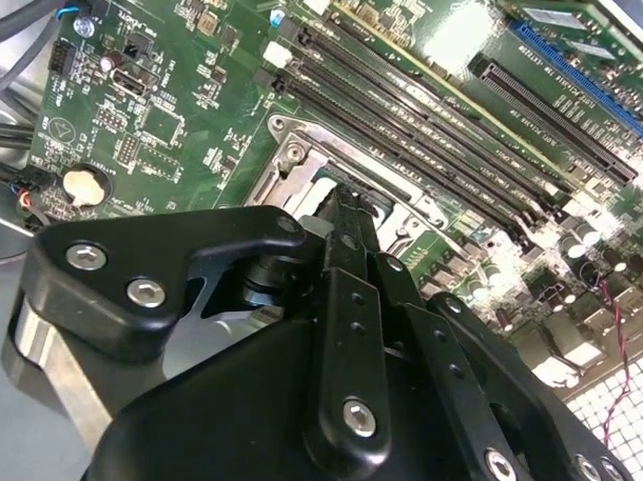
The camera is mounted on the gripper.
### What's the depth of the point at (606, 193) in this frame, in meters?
Around 0.202 m.

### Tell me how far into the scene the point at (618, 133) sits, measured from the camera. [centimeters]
Around 18.5 cm.

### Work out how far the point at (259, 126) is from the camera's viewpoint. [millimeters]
Around 189 mm.

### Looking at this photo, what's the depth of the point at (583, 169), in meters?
Around 0.194 m.

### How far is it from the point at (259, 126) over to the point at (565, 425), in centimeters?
Around 15.7 cm.

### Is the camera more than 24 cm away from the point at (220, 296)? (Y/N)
N.

